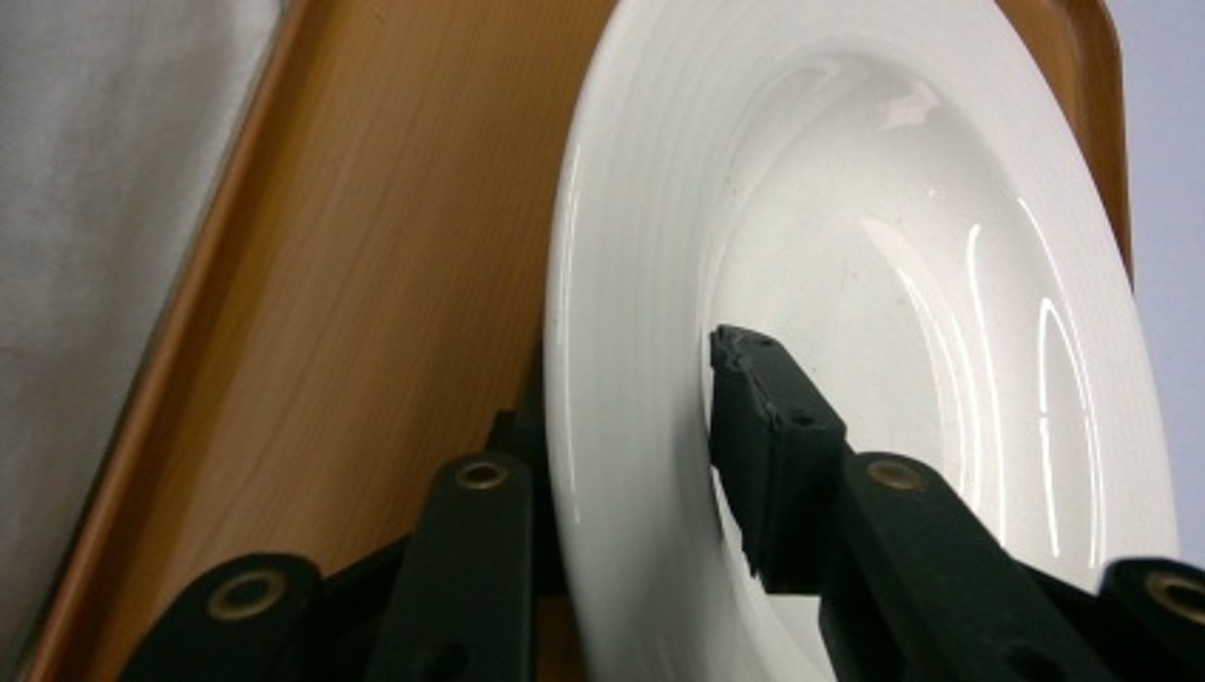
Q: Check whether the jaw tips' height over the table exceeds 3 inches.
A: no
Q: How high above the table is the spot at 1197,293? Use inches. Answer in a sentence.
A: Its height is 0.0 inches.
